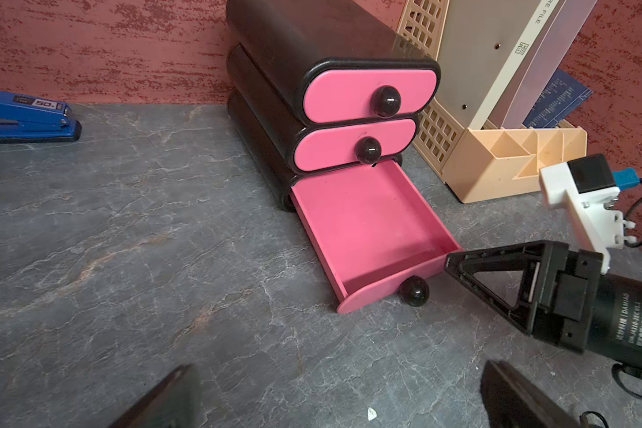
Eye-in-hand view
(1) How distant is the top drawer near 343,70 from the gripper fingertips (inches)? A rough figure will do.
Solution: 10 inches.
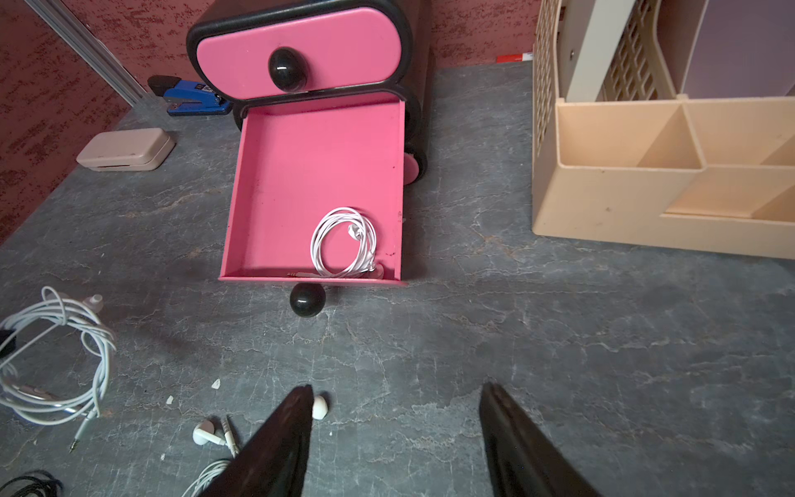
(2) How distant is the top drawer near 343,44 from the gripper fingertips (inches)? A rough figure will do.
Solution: 9 inches.
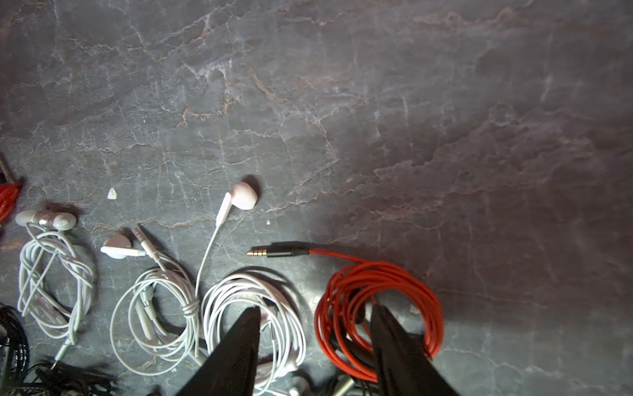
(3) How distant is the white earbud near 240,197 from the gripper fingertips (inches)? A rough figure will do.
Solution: 3 inches.
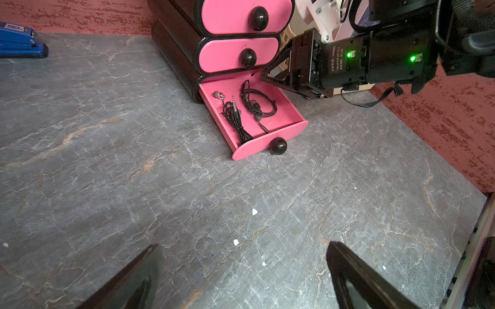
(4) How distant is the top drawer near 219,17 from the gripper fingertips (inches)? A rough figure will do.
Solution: 11 inches.
